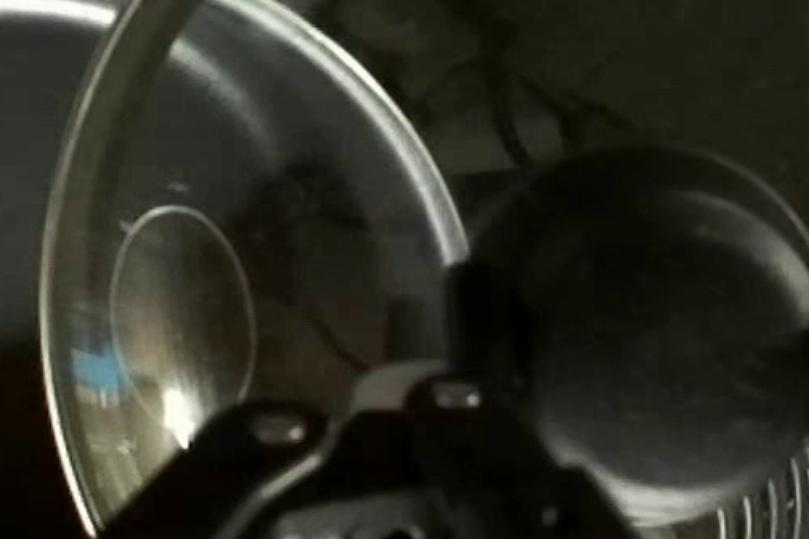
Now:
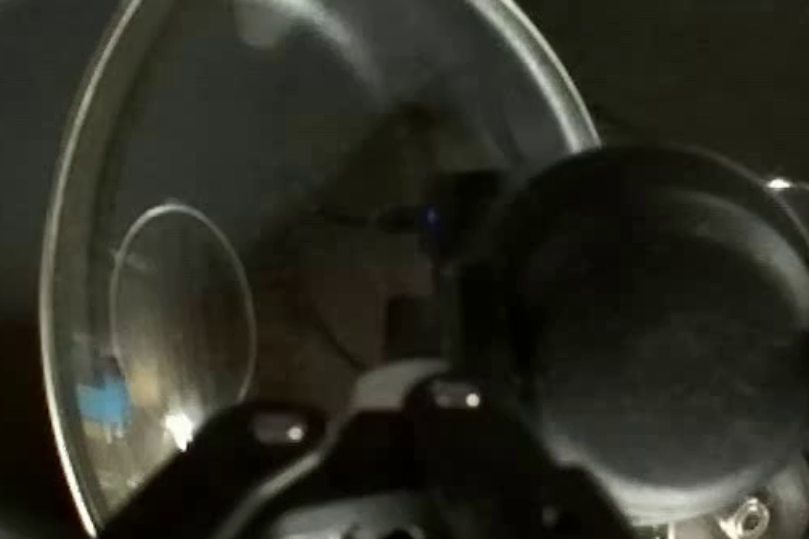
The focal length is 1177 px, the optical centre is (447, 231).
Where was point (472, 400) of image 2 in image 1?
on the gripper
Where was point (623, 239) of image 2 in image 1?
moved
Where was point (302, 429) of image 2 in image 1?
on the gripper
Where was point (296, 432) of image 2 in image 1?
on the gripper
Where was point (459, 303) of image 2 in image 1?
on the gripper
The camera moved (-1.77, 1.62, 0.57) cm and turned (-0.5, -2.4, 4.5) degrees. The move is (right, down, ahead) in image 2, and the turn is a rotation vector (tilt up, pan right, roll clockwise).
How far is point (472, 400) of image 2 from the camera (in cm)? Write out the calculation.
In image 1: it moves with the camera, so can't triangulate
Depth ≈ 12.7 cm
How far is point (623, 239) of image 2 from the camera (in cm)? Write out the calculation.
In image 1: it moved, so can't triangulate
Depth ≈ 15.6 cm
